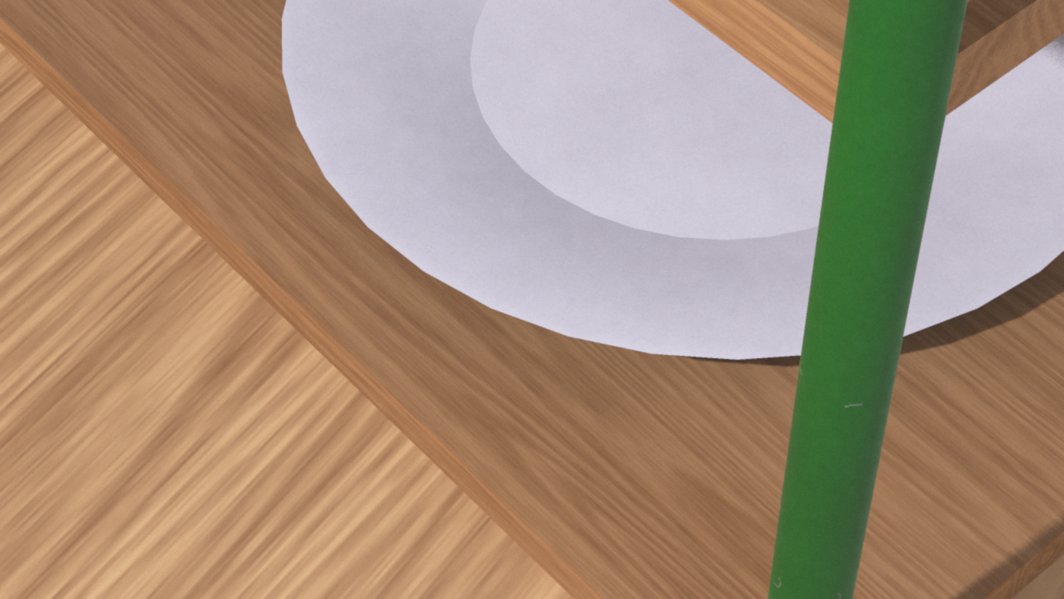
The estimated depth of the spot at (730, 406) from the camera is 43.9 centimeters.
The camera sees the spot at (417, 15) at a depth of 49.8 centimeters.
In camera coordinates, the spot at (752, 224) has a depth of 46.4 centimeters.
From where the picture was taken, the spot at (230, 367) is about 46.0 centimeters away.
In camera coordinates, the spot at (610, 74) has a depth of 49.3 centimeters.
